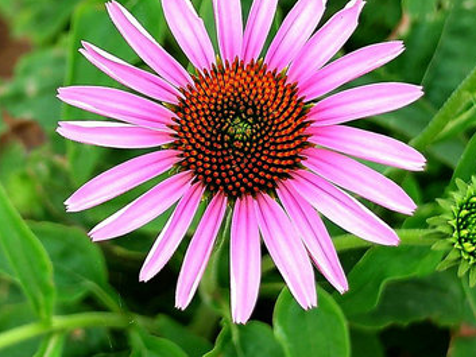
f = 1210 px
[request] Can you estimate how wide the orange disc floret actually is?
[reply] about 1.3 inches
